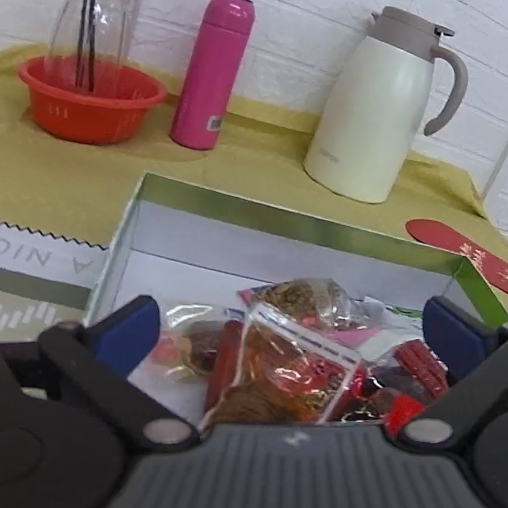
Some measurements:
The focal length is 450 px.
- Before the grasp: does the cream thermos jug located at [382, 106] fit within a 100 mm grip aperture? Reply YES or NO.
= NO
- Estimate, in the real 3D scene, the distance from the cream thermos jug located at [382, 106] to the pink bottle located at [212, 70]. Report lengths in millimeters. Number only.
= 217
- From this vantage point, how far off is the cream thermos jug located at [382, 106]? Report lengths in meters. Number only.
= 0.553
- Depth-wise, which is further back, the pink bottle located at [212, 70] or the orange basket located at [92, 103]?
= pink bottle
